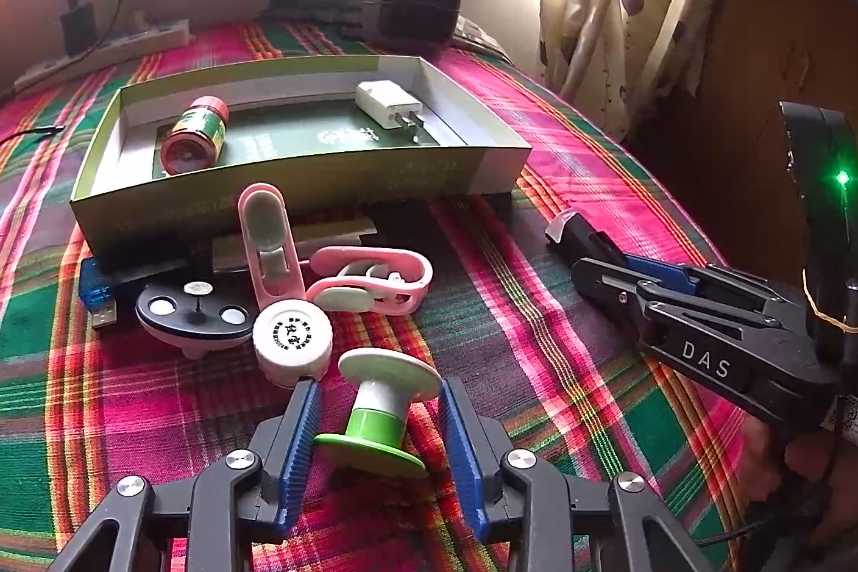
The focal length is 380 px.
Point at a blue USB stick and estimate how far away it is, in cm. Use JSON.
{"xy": [97, 291], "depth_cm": 12.1}
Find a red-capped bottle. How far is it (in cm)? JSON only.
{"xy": [194, 132], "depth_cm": 16.1}
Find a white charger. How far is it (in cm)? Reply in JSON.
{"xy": [387, 104], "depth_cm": 23.0}
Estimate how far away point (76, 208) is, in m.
0.115
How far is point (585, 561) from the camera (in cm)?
9.7
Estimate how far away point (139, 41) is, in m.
0.313
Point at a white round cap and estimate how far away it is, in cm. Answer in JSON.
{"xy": [293, 334], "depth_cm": 12.1}
